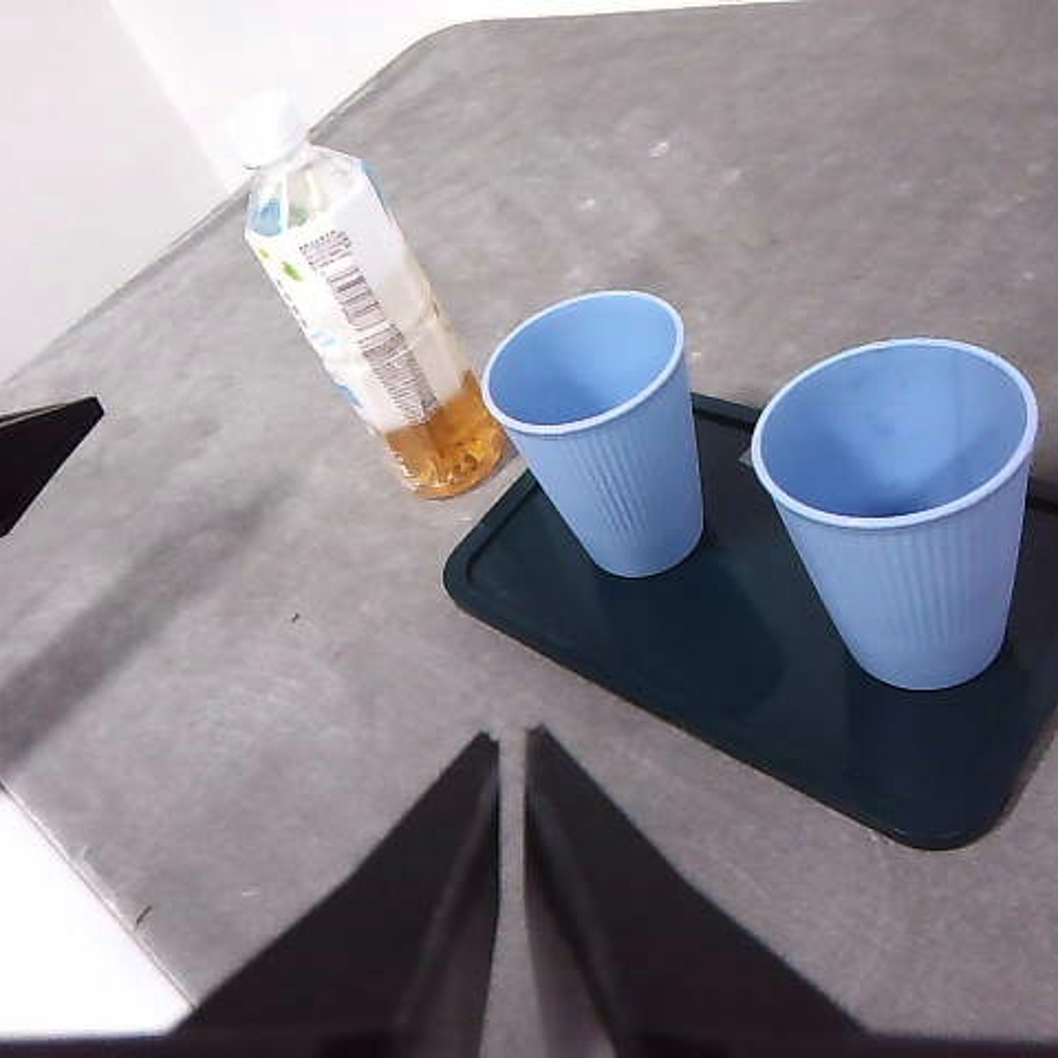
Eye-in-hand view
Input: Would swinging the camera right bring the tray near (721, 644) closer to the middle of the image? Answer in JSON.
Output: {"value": "yes"}
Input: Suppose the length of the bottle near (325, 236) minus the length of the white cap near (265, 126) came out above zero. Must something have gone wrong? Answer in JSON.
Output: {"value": "no"}
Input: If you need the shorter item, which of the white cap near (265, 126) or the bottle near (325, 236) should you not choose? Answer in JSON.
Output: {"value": "the bottle"}
